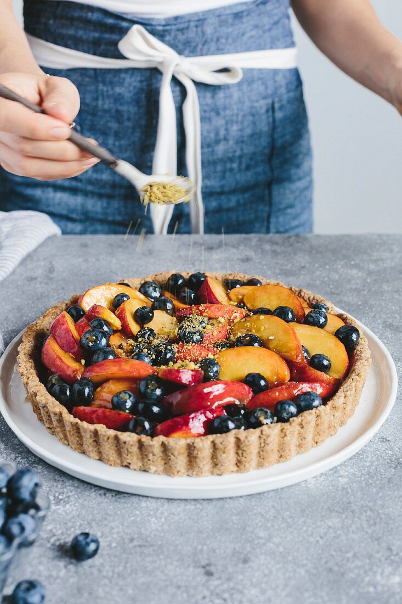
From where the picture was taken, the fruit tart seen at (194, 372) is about 66cm away.
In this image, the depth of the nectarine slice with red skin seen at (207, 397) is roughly 64cm.
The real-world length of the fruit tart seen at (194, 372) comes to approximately 25cm.
